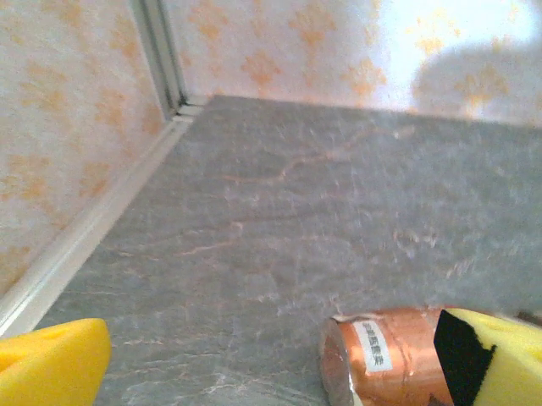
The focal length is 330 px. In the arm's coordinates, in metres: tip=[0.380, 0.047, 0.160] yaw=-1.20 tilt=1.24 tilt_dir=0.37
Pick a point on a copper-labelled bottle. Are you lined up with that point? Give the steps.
Copper-labelled bottle: pixel (381, 359)
Where the gripper would land if lowered straight down: below the picture
Error right in the picture ≈ 0.055 m
Error up in the picture ≈ 0.022 m
Picture right, in the arm's axes = (cos(yaw), sin(yaw)) = (cos(-1.20), sin(-1.20)) = (0.362, -0.932)
Picture up, in the arm's axes = (-sin(yaw), cos(yaw)) = (0.932, 0.362)
Move = error right × picture right + error up × picture up = 0.055 × (0.362, -0.932) + 0.022 × (0.932, 0.362) = (0.040, -0.043) m
New position = tip + move = (0.380, 0.047) + (0.040, -0.043) = (0.420, 0.004) m
Distance to move = √(0.040² + (-0.043)²) = 0.059 m
Lined up (within 0.02 m)? 0.059 ≥ 0.02, so no
